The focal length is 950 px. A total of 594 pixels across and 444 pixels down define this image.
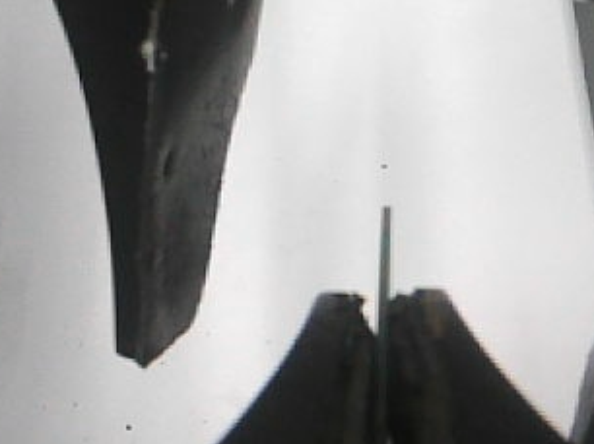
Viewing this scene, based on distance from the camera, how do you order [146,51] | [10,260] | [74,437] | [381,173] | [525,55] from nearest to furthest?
[146,51], [74,437], [10,260], [381,173], [525,55]

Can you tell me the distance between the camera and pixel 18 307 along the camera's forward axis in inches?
12.40

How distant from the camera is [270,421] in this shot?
0.301ft

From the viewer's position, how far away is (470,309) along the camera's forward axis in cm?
32.4

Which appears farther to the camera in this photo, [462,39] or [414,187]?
[462,39]

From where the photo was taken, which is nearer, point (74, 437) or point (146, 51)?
point (146, 51)

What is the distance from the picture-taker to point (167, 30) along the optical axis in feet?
0.460

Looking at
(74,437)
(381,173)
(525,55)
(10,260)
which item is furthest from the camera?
(525,55)

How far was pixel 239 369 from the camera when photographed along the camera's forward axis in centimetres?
31.1

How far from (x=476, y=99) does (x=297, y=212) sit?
84 millimetres

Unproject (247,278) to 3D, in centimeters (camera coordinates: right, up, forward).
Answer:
(-1.6, -1.9, 32.4)

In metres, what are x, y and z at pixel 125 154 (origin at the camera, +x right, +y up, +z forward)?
(-0.026, 0.010, 0.147)

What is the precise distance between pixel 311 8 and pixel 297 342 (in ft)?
0.896

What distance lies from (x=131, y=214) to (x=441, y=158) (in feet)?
0.696

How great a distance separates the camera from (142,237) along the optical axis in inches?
5.97

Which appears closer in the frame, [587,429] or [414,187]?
[587,429]

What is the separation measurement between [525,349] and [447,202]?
0.058 metres

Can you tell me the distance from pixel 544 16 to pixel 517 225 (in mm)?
96

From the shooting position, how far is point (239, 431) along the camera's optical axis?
0.298 feet

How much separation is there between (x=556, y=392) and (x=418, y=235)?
0.070 metres

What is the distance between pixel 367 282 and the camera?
32.6 centimetres

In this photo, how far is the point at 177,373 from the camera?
0.310 m

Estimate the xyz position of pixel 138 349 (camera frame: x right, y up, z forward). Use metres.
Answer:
(-0.025, -0.020, 0.158)
